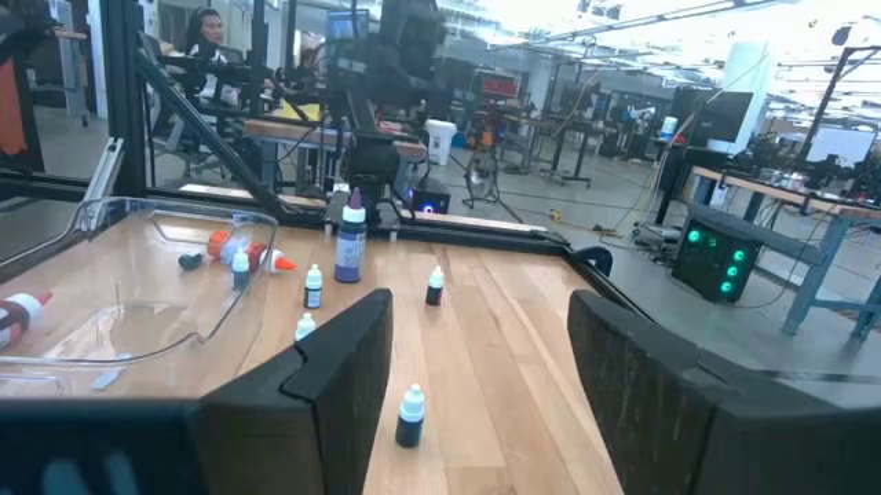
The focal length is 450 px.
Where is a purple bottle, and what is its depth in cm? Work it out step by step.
Location: (353, 227)
Opposite edges: (347, 282), (356, 188)
Size in the image = sqrt((356 - 347)^2 + (282 - 188)^2) = 94 px
True size ≈ 12.1 cm
Distance = focal length * true size / size in the image = 450 * 12.1 / 94 = 57.9 cm
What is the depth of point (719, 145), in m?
3.646
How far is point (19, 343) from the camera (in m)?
0.363
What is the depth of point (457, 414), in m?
0.373
